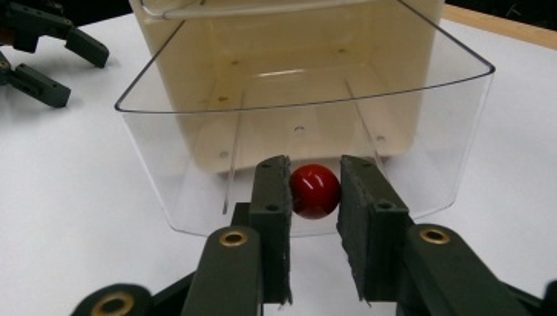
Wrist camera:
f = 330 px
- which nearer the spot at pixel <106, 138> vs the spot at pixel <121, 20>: The spot at pixel <106, 138>
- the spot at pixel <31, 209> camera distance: 20.8cm
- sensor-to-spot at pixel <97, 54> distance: 34.5cm
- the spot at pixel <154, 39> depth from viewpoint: 15.0cm
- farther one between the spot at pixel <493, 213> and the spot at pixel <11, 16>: The spot at pixel <11, 16>
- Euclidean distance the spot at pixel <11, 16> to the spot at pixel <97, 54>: 7.2cm
